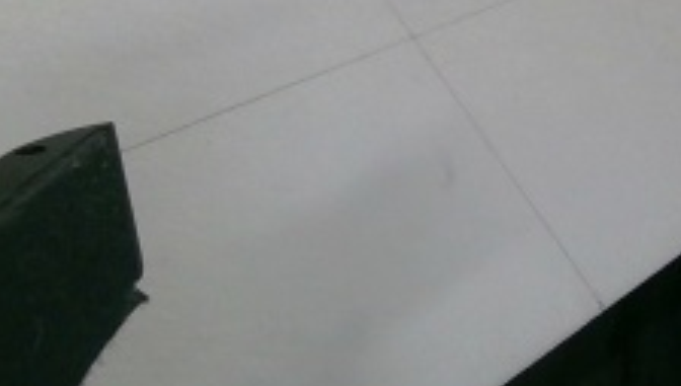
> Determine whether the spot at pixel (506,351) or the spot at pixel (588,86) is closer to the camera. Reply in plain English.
Between the spot at pixel (588,86) and the spot at pixel (506,351), the nearer to the camera turns out to be the spot at pixel (506,351).
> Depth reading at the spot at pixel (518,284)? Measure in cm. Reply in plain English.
The depth of the spot at pixel (518,284) is 19 centimetres.
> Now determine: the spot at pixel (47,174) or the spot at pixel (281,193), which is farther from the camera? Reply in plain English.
As for the spot at pixel (47,174) and the spot at pixel (281,193), the farther away is the spot at pixel (281,193).
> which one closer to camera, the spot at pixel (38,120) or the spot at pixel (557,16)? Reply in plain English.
Of the spot at pixel (38,120) and the spot at pixel (557,16), nearest the camera position is the spot at pixel (38,120).
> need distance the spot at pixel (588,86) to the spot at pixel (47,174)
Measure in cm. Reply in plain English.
The real-world distance between the spot at pixel (588,86) and the spot at pixel (47,174) is approximately 20 centimetres.
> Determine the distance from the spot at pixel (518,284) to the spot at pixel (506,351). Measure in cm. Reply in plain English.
The 3D distance between the spot at pixel (518,284) and the spot at pixel (506,351) comes to 2 centimetres.
